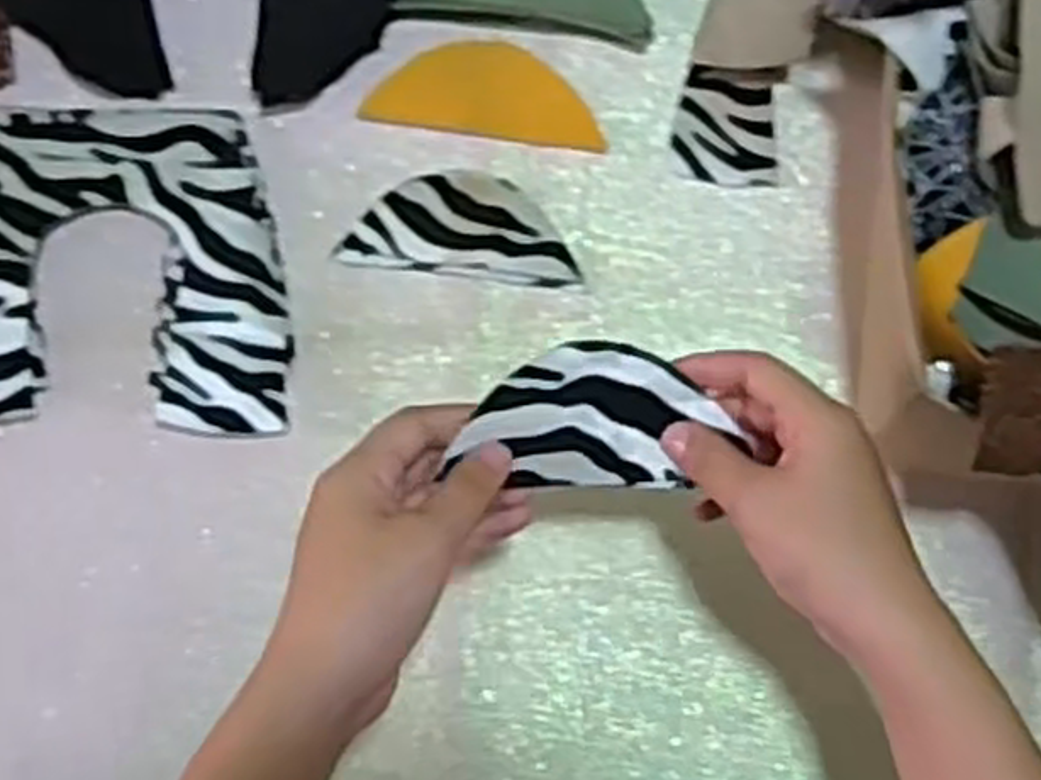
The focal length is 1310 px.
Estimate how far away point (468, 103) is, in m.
0.615
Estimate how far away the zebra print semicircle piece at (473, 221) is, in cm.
60.4
